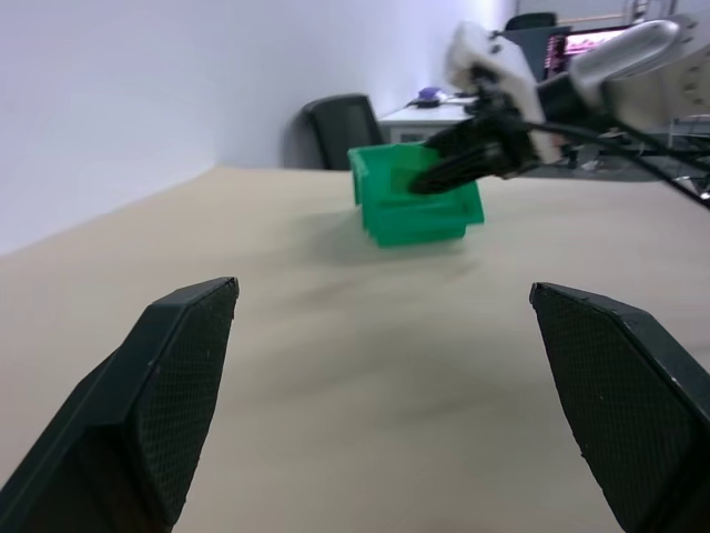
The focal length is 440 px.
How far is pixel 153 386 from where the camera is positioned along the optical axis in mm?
61

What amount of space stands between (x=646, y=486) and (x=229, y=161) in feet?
2.841

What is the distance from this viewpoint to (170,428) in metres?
0.066

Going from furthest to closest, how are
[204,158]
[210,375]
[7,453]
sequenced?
[204,158], [7,453], [210,375]

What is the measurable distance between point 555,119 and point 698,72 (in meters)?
0.083

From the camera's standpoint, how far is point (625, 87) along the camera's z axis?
28.5 cm

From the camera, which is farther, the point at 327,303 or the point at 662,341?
the point at 327,303

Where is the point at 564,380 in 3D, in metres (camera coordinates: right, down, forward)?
(0.042, 0.023, 0.087)

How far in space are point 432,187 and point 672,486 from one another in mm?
342

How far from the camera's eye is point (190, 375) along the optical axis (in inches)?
2.86

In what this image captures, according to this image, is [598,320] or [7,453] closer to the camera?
[598,320]

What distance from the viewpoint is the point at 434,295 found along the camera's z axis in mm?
351

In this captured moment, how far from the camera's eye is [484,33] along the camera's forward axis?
11.90 inches

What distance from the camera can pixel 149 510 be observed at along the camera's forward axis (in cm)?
6.4

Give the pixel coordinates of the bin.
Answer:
(413, 204)

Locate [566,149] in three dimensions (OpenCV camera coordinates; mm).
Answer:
(148, -84, 305)

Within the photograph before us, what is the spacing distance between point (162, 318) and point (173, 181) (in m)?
0.757

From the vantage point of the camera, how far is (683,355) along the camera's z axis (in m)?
0.065

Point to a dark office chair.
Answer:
[342,124]
